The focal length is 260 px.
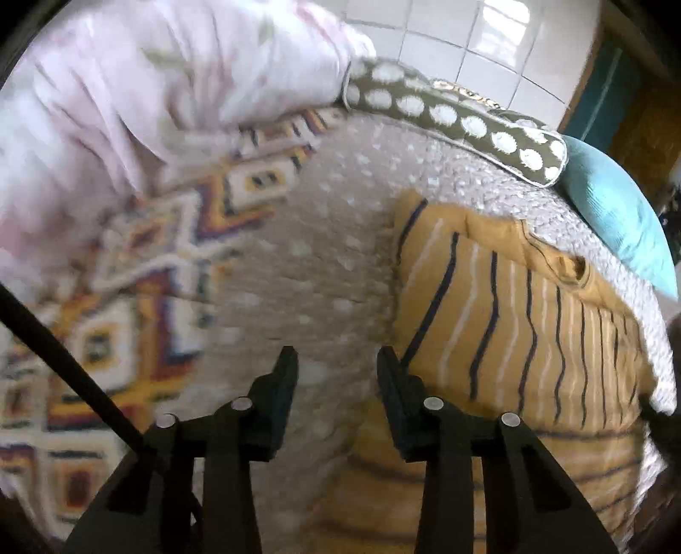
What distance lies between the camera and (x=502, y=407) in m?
0.129

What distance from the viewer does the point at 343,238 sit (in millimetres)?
221

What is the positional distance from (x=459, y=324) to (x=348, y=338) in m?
0.073

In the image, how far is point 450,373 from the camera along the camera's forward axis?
0.134m

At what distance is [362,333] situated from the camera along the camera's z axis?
174 millimetres

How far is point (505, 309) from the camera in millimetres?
170

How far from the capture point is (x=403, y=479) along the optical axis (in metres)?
0.115

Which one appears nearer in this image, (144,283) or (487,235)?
(144,283)

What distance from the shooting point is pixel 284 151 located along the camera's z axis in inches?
12.20

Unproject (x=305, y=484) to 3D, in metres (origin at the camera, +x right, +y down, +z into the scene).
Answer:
(-0.018, 0.112, 0.116)

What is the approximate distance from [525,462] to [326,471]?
11.0 cm

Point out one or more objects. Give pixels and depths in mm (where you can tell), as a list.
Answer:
- pink floral quilt (127, 84)
- colourful geometric blanket (105, 319)
- pale bobbled bedspread (306, 255): 204 mm
- mustard-yellow knitted garment (511, 319): 166 mm
- teal cushion (617, 212)

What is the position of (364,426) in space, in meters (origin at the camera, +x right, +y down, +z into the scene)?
(0.015, 0.081, 0.136)

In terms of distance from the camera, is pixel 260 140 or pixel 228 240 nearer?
pixel 228 240

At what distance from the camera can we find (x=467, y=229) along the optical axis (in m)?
0.233

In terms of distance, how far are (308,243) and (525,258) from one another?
22.6 cm

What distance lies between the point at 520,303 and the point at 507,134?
298 millimetres

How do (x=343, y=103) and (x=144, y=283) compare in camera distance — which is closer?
(x=144, y=283)
